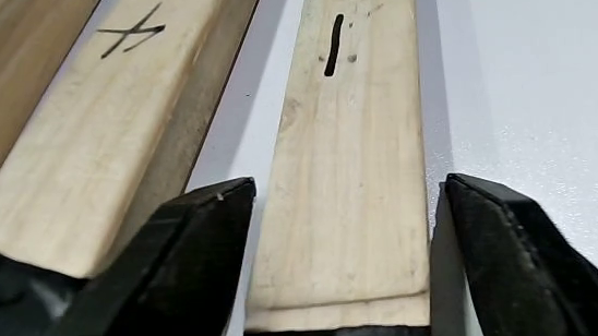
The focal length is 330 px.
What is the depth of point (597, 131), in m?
0.107
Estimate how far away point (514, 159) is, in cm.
10.7
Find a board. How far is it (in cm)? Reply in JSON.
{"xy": [107, 150], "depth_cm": 9.4}
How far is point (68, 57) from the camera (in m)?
0.149
